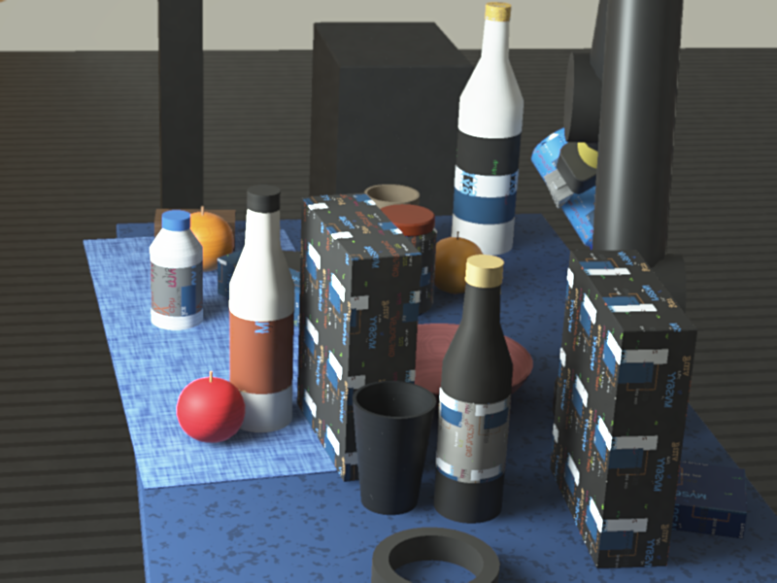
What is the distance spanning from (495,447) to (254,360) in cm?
25.7

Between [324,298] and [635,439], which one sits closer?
[635,439]

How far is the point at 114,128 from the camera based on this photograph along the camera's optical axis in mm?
5157

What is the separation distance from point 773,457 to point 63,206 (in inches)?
84.78

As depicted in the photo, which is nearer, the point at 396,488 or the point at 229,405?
the point at 396,488

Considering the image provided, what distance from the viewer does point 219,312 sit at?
5.762 ft

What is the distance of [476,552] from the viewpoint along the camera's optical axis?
50.83 inches

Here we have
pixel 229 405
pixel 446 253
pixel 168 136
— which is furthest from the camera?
pixel 168 136

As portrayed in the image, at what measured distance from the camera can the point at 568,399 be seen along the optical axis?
1397 millimetres

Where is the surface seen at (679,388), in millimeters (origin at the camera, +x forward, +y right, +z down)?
(1258, 229, 76)

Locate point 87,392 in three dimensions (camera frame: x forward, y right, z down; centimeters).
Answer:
(343.5, -64.6, 21.6)

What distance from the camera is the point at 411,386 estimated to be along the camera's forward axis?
1.392m

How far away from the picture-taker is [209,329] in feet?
5.619

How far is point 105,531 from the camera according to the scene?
2.922 m

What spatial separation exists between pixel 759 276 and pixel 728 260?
12.0cm

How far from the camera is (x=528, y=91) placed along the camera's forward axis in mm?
5774

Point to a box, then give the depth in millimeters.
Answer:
(710,500), 1374 millimeters

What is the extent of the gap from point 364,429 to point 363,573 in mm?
125
